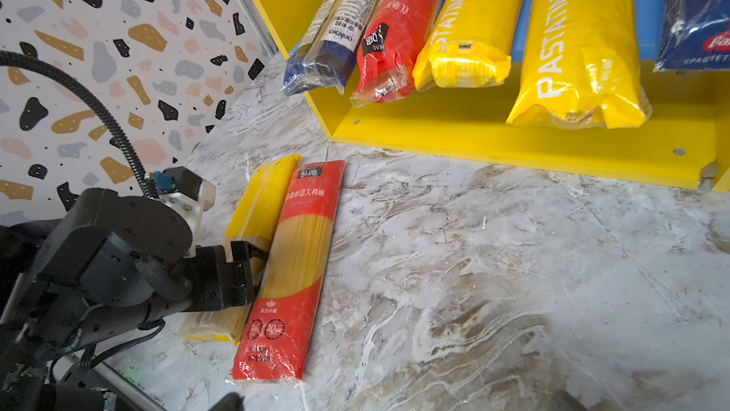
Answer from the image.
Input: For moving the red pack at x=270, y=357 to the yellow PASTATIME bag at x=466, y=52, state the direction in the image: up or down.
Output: up
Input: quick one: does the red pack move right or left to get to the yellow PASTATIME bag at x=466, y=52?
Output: right
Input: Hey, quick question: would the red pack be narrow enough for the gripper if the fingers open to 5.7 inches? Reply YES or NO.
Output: YES
